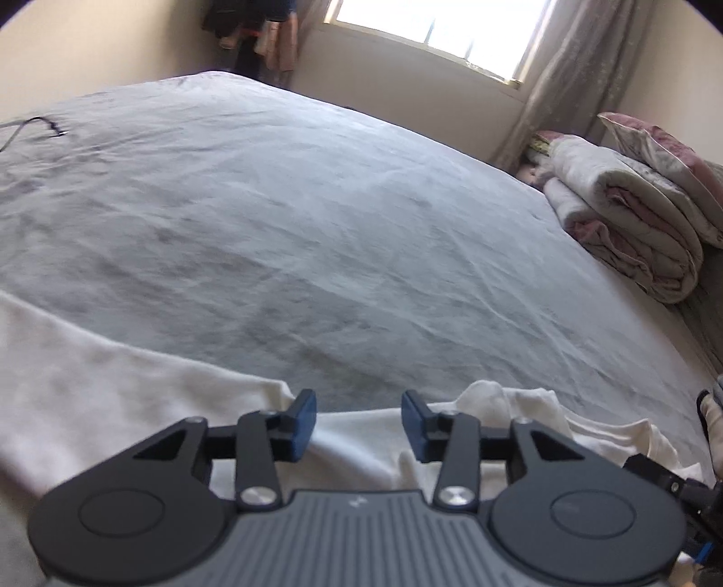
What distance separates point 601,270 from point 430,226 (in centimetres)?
50.1

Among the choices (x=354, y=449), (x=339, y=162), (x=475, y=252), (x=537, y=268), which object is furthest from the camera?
(x=339, y=162)

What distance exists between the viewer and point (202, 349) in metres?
0.176

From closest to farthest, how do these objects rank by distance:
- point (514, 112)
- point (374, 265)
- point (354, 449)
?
1. point (354, 449)
2. point (374, 265)
3. point (514, 112)

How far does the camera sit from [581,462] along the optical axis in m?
0.066

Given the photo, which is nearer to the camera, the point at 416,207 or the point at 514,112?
the point at 416,207

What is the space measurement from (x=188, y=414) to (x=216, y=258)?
133 mm

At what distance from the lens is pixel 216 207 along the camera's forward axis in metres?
0.292

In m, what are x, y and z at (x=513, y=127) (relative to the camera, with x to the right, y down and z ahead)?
(1.007, -1.227, 1.751)

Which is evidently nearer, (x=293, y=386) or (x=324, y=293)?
(x=293, y=386)

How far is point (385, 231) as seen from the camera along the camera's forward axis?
14.15 inches

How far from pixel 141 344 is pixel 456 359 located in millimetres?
209

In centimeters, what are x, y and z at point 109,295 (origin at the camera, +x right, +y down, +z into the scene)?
(-16.1, -1.5, 17.7)

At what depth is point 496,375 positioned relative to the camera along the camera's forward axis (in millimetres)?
241

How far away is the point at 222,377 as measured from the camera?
167mm

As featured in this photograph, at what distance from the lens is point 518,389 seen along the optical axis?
8.92 inches

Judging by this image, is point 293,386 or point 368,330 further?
point 368,330

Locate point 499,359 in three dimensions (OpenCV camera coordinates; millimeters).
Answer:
(116, 33, 257)

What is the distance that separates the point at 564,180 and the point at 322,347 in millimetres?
1061

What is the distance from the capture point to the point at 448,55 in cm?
161.7

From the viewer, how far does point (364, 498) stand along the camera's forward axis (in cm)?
6.3

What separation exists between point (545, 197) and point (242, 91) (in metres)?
1.108

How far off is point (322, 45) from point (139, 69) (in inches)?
45.56
